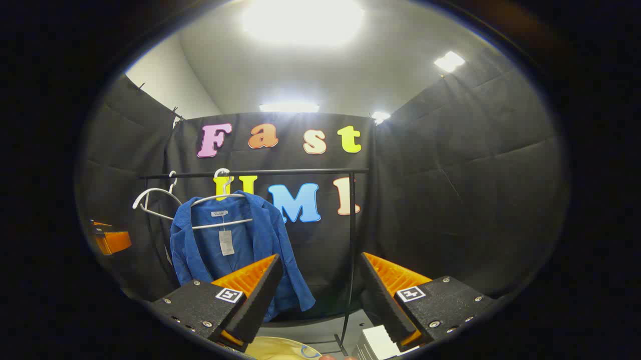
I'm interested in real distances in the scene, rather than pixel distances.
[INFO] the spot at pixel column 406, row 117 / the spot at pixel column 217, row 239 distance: 123 centimetres
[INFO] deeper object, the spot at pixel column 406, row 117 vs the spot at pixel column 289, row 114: the spot at pixel column 289, row 114
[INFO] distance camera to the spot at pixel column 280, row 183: 105 centimetres
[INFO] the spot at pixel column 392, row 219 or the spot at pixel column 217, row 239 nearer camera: the spot at pixel column 217, row 239
